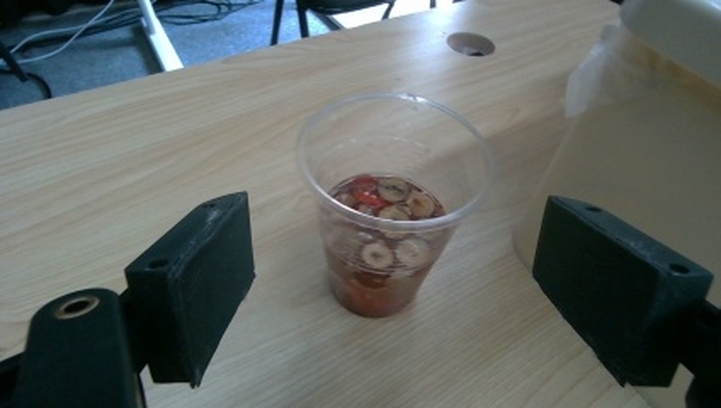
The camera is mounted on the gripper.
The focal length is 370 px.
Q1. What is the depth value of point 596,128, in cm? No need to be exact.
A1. 15 centimeters

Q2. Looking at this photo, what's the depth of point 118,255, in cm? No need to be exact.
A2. 20 centimeters

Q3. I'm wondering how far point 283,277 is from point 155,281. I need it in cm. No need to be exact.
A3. 14 centimeters

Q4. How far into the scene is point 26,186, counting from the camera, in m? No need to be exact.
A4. 0.23 meters

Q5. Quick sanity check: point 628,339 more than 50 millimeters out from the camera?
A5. yes

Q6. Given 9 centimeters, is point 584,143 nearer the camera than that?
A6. no

